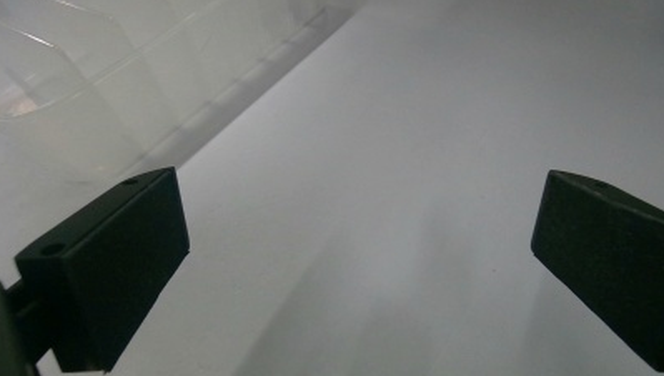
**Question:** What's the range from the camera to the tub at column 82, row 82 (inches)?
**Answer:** Around 6.0 inches.

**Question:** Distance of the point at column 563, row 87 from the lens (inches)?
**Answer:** The point at column 563, row 87 sits about 8.1 inches away.

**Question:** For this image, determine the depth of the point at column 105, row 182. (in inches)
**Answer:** The point at column 105, row 182 sits about 7.3 inches away.

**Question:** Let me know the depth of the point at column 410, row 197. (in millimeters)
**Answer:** The depth is 164 millimeters.

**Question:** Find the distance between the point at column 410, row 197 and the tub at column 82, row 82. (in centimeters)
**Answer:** They're about 14.9 centimeters apart.

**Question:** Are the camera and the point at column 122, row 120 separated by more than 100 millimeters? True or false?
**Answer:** true

